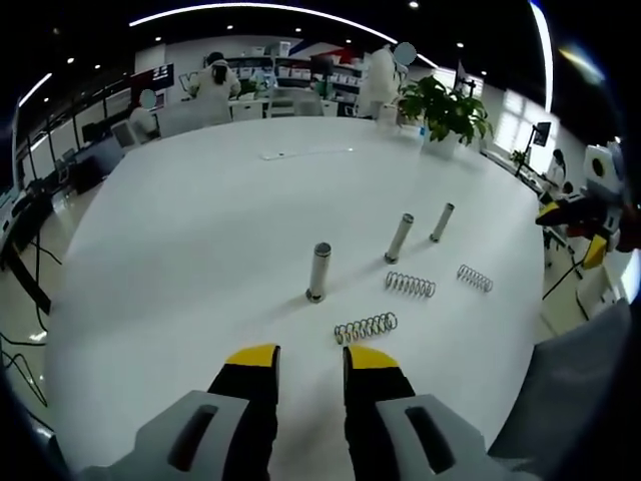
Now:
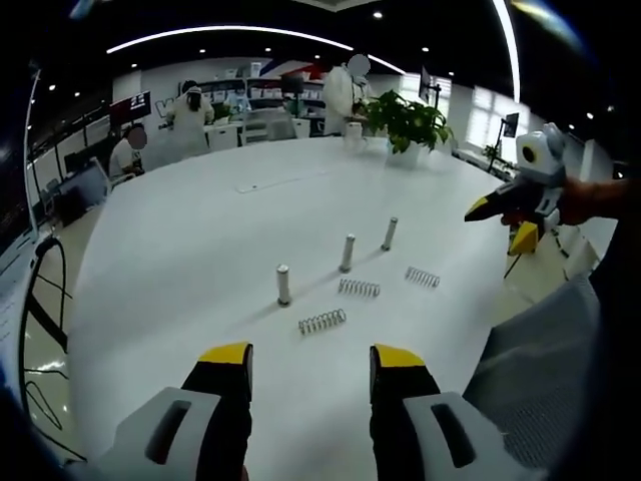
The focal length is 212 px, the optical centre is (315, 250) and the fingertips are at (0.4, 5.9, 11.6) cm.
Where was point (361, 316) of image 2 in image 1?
[411, 321]
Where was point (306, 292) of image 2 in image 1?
[343, 284]
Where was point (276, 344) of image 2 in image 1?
[307, 347]
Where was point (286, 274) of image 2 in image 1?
[327, 257]
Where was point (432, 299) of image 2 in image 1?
[483, 305]
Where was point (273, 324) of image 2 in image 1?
[302, 322]
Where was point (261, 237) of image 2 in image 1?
[289, 210]
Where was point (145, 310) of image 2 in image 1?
[143, 288]
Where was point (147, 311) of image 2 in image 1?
[145, 290]
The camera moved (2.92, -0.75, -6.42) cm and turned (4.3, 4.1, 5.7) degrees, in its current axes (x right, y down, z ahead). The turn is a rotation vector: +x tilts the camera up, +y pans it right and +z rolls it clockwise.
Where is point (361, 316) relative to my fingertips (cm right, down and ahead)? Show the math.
Match in image 1: (411, 321)
Lens distortion: too large to triangulate
Estimated depth ≈ 24.0 cm
Right of the camera ≈ 5.4 cm
Down from the camera ≈ 7.9 cm
Offset = (right, down, depth) - fingertips = (5.4, 7.9, 24.0) - (0.4, 5.9, 11.6) = (5.0, 2.0, 12.4) cm
Between the fingers? no
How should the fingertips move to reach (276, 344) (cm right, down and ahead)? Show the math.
Match in image 1: (307, 347)
Lens distortion: small
With the camera's turn undone = (307, 347) rotated by (-4.3, -4.1, -5.7) degrees = (302, 368)
Shift in x = 302 - 276 = 26 px
Pixels from centre = 302 - 315 = -13 px
Depth = (focal length × move right - pixels from centre × move ahead) / shift = (212 × 2.92 - (-13) × (-6.42)) / 26 = (619.04 - 83.46) / 26 = 535.58 / 26 = 20.6 cm
Right of the camera ≈ -4.0 cm
Down from the camera ≈ 9.9 cm
Offset = (right, down, depth) - fingertips = (-4.0, 9.9, 20.6) - (0.4, 5.9, 11.6) = (-4.4, 4.0, 9.0) cm
Between the fingers? no
